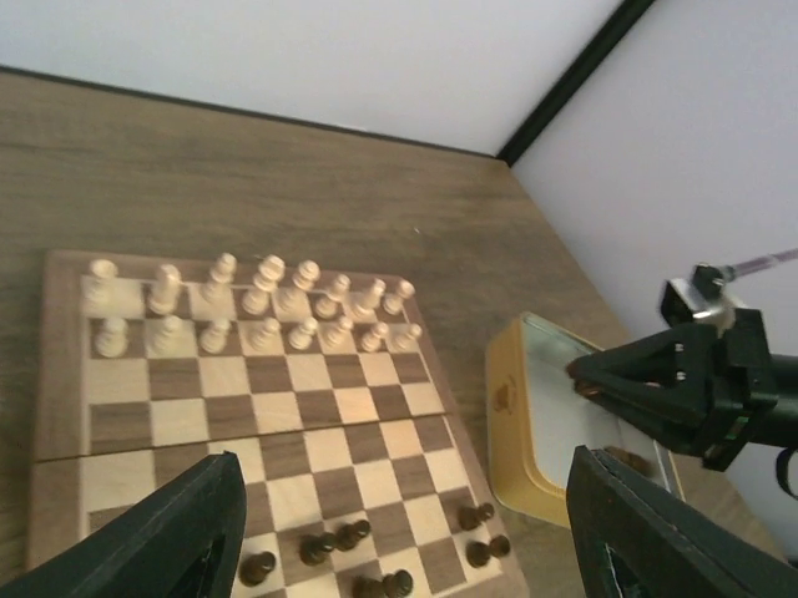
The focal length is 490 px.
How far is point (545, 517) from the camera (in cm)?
41.2
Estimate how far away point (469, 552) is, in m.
0.337
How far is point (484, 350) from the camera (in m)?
0.518
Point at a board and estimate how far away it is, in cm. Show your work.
Pixel: (344, 435)
Opposite edges: (37, 416), (469, 444)
Size in the image = √((469 - 37)² + (444 - 416)²) = 433 px
Real size ≈ 28.9 cm
Depth = focal length · real size / size in the image = 490 · 28.9 / 433 = 32.7 cm
